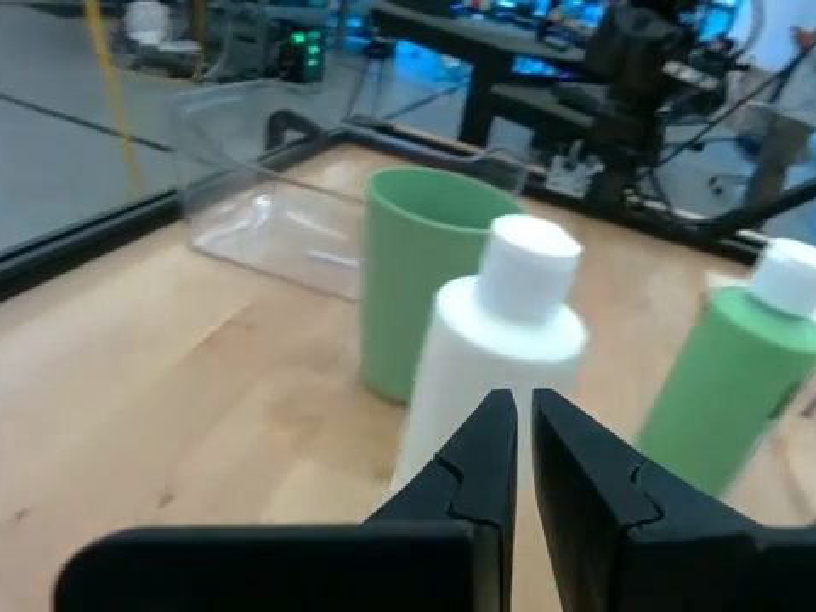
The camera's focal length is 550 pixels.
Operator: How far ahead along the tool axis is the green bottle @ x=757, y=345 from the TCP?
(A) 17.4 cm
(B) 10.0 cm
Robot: B
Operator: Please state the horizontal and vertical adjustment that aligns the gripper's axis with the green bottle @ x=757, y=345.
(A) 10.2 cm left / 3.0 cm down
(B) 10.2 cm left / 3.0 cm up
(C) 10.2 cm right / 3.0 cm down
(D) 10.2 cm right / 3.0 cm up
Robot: C
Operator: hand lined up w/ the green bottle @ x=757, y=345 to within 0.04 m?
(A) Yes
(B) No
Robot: B
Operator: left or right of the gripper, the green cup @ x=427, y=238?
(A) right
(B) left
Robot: B
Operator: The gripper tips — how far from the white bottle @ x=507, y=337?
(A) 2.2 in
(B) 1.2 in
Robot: A
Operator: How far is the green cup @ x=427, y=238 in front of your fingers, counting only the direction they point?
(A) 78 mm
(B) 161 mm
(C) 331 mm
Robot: B
